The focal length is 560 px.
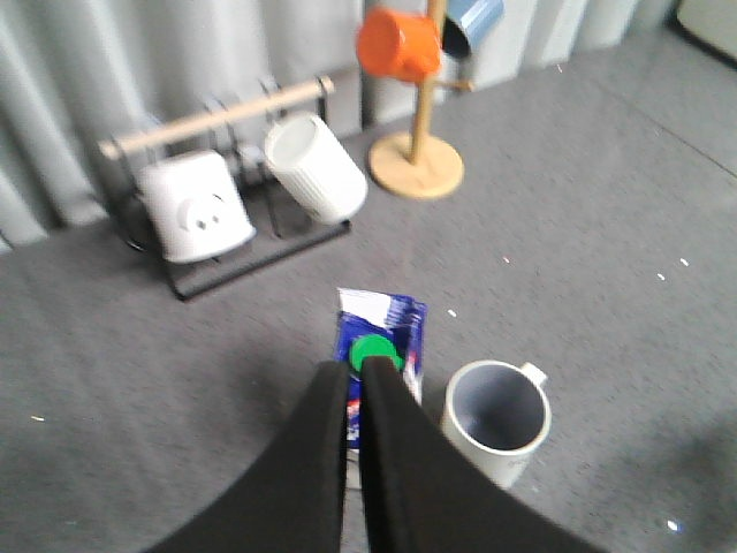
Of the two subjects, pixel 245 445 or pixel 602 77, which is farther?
pixel 602 77

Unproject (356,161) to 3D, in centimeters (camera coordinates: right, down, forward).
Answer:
(-1.8, -12.9, 81.5)

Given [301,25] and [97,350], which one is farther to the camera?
[301,25]

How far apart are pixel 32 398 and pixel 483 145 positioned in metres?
0.640

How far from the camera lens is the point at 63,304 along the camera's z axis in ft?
2.071

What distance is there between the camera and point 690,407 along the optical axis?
1.847 feet

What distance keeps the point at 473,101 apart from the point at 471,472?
876 millimetres

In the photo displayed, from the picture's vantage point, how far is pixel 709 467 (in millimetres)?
525

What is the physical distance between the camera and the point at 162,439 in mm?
535

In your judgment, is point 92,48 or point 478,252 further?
point 478,252

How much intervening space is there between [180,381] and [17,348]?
178mm

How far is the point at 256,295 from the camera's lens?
2.135 feet

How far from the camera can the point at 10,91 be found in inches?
22.43

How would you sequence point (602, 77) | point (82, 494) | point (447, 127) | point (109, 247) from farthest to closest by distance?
point (602, 77) → point (447, 127) → point (109, 247) → point (82, 494)

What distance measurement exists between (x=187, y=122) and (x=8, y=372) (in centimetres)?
31.0

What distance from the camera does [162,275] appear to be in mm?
664

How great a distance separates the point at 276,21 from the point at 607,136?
50.3 centimetres

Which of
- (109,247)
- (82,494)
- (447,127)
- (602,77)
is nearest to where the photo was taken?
(82,494)

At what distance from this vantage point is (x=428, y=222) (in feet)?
2.408

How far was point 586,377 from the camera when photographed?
0.587m

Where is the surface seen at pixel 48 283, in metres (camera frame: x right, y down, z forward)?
(-0.365, 0.038, 0.649)

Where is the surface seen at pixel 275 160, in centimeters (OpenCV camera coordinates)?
(-9.7, -9.4, 59.1)

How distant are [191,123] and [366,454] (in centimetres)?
52.6
